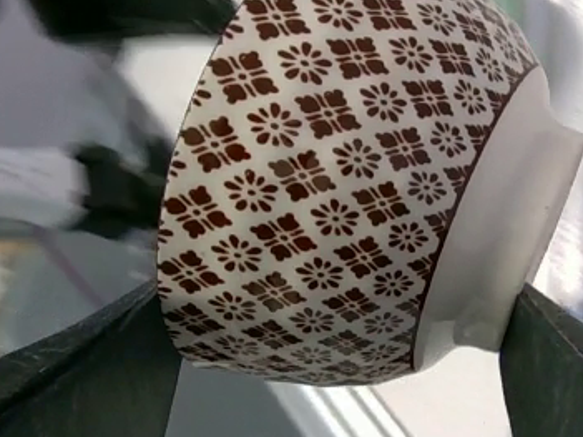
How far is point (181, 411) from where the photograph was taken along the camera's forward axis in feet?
2.499

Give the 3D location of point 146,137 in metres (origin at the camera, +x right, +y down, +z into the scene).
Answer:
(-0.176, -0.101, 0.826)

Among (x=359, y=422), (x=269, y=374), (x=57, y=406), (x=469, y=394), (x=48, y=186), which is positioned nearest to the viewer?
(x=57, y=406)

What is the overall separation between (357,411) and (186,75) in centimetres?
43.9

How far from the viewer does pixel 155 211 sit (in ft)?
2.332

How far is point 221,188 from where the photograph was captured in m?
0.112

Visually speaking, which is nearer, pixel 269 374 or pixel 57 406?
pixel 57 406

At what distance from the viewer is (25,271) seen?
107.8 centimetres

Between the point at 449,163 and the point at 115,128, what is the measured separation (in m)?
0.823

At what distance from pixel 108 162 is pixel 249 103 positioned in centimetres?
59.3

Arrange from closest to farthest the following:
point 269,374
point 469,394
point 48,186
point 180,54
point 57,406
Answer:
point 57,406 < point 269,374 < point 469,394 < point 48,186 < point 180,54

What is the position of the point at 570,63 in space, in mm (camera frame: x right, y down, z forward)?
(196, -109, 439)

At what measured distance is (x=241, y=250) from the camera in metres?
0.115

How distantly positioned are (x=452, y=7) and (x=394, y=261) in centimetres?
5.1

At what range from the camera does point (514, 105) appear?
12.2 cm

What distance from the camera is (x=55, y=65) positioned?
914 mm

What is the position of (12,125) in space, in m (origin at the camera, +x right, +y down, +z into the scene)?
(-0.380, -0.128, 0.936)

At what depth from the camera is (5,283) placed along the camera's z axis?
3.722ft

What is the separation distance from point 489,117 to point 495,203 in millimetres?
16

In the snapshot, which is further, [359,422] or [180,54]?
[180,54]

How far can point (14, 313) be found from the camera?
1.105 m

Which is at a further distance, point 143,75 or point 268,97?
point 143,75

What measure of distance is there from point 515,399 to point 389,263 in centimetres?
4.0
